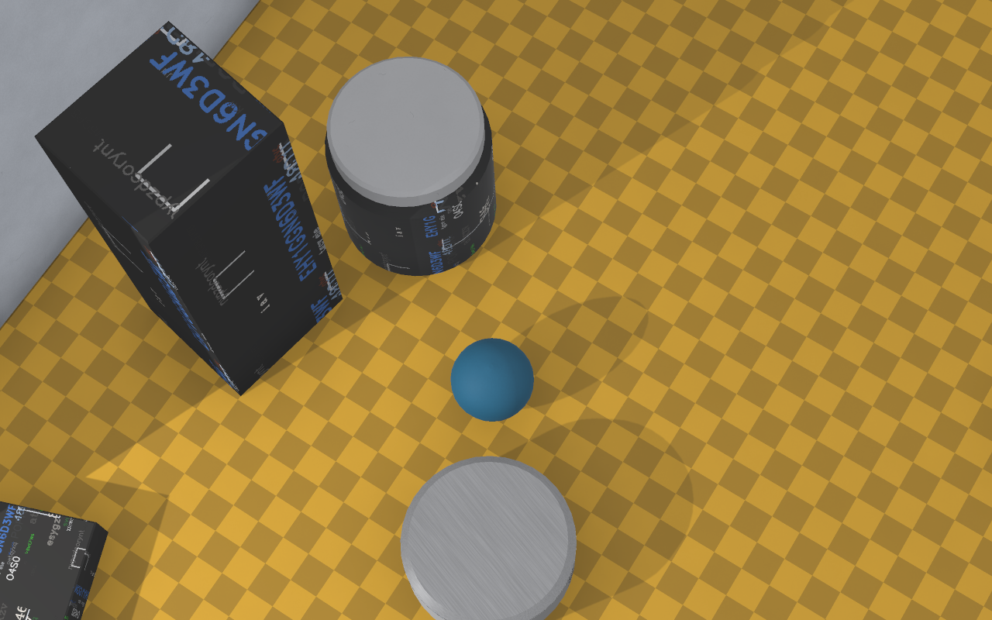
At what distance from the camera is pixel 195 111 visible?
0.633m

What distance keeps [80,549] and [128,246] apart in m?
0.171

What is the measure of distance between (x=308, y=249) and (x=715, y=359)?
0.221m

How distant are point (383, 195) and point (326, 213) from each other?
111 millimetres

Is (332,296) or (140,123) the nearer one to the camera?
(140,123)

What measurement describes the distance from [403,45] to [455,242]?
0.147 m

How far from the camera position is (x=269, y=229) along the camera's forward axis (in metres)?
0.690

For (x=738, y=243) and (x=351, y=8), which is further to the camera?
(x=351, y=8)

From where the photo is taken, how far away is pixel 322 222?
0.836 meters

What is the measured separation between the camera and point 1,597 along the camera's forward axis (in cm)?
74.4

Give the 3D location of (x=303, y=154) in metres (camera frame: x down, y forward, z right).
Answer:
(-0.086, 0.851, -0.107)

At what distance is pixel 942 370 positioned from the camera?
796 mm

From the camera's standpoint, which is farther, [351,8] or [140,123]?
[351,8]

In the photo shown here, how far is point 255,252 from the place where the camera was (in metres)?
0.695

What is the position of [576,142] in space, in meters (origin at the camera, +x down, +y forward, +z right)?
(-0.093, 0.849, 0.045)

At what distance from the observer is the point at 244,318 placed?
73.6cm

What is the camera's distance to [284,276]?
0.738m
